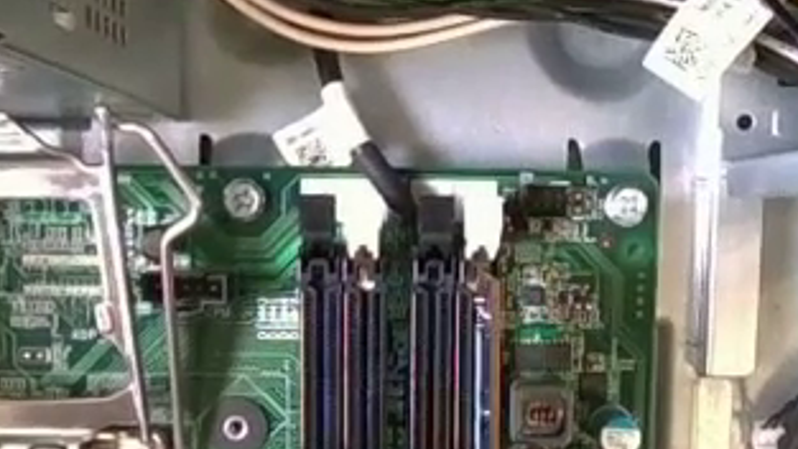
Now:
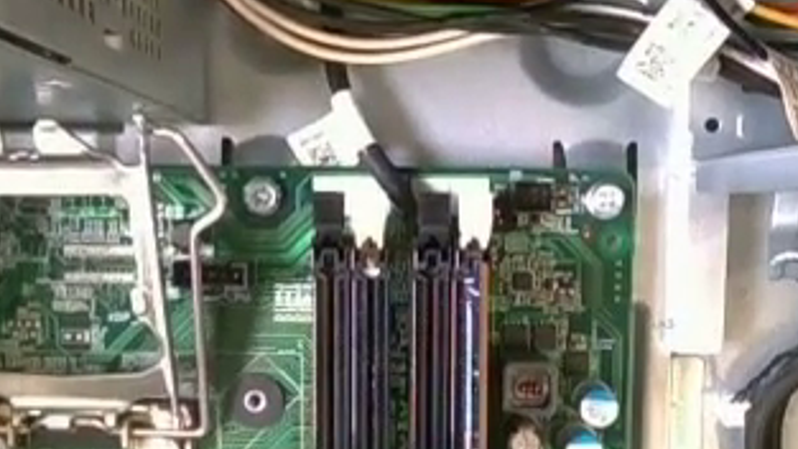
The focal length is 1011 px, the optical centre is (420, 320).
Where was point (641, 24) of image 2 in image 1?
[667, 9]
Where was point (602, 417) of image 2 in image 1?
[623, 446]
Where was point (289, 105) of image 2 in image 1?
[276, 100]
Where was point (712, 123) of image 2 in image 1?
[745, 121]
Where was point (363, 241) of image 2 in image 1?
[356, 250]
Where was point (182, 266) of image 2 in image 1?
[153, 278]
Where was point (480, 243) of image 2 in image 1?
[488, 253]
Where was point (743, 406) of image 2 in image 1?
[776, 433]
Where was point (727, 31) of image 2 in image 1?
[770, 14]
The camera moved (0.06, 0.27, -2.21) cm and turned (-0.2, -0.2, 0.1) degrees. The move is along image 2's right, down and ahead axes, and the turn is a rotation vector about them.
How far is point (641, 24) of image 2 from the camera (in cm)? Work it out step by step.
Same point in image 1: (667, 9)
Lens distortion: small
With the camera's turn undone = (667, 9) rotated by (0.2, 0.2, -0.1) degrees = (670, 4)
Shift in x = 670 - 641 = 29 px
Pixels from centre = 670 - 420 = 250 px
Depth = (focal length * move right - pixels from centre * move ahead) / shift = (1011 * 0.06 - 250 * (-2.21)) / 29 = (60.66 - (-552.5)) / 29 = 613.16 / 29 = 21.1 cm
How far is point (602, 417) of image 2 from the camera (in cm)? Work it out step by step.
Same point in image 1: (623, 446)
Lens distortion: small
With the camera's turn undone = (623, 446) rotated by (0.2, 0.2, -0.1) degrees = (627, 442)
Shift in x = 627 - 602 = 25 px
Pixels from centre = 627 - 420 = 207 px
Depth = (focal length * move right - pixels from centre * move ahead) / shift = (1011 * 0.06 - 207 * (-2.21)) / 25 = (60.66 - (-457.47)) / 25 = 518.13 / 25 = 20.7 cm
